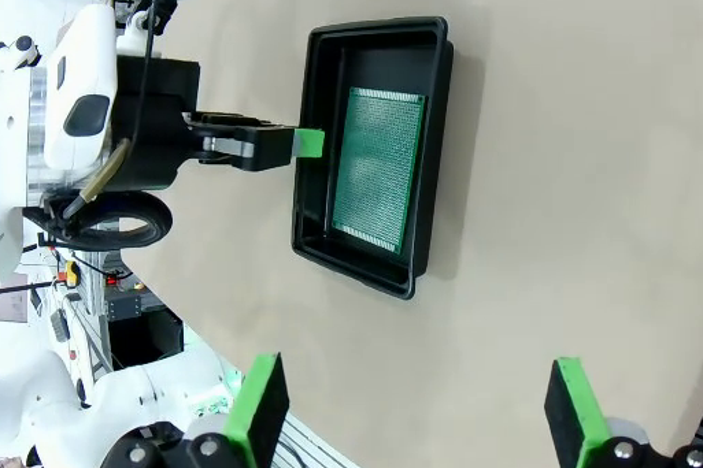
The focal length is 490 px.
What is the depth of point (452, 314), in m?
0.348
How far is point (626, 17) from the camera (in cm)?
24.7
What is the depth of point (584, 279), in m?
0.282
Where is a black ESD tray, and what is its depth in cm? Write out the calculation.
Pixel: (392, 54)
Edges: (356, 278), (383, 21)
Apparent size = √((383 - 356)² + (278 - 21)²) = 258 px
Real size ≈ 18.9 cm
Distance = focal length × real size / apparent size = 490 × 18.9 / 258 = 35.9 cm
